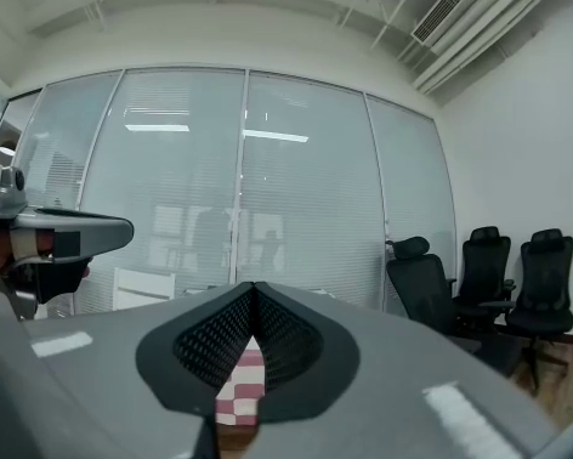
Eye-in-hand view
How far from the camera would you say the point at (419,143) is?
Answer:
57.9 in
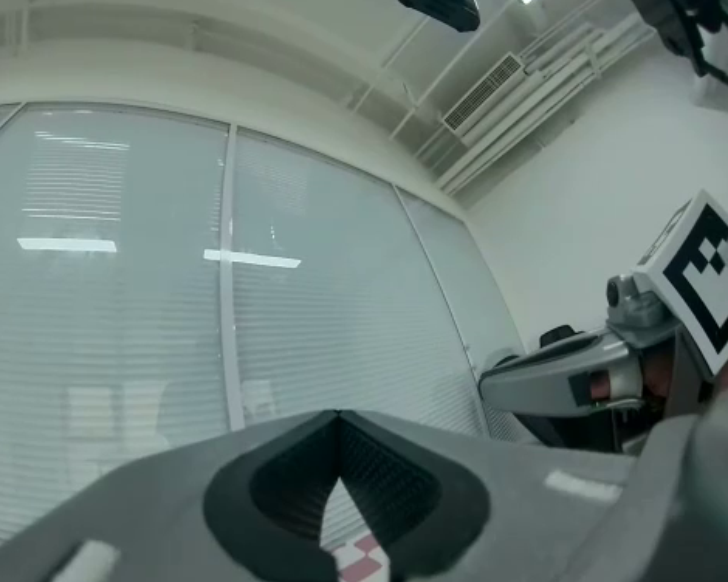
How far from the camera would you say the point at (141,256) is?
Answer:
17.1 in
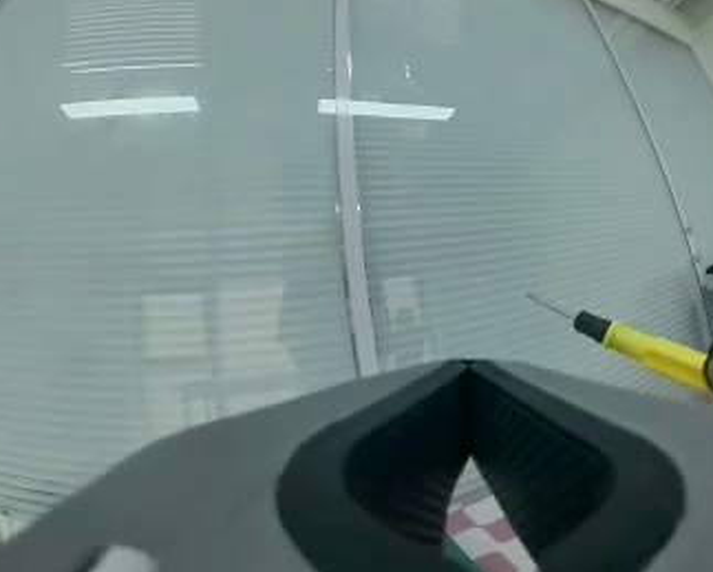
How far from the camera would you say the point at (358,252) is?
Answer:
24.1 in
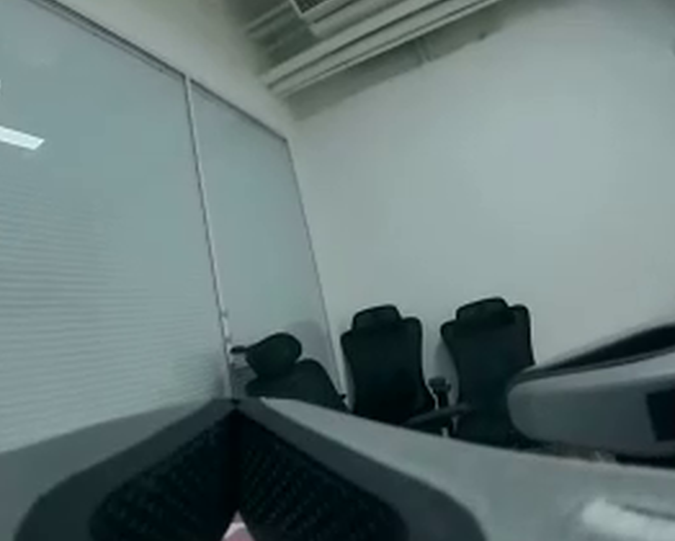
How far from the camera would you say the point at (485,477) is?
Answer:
3.1 in
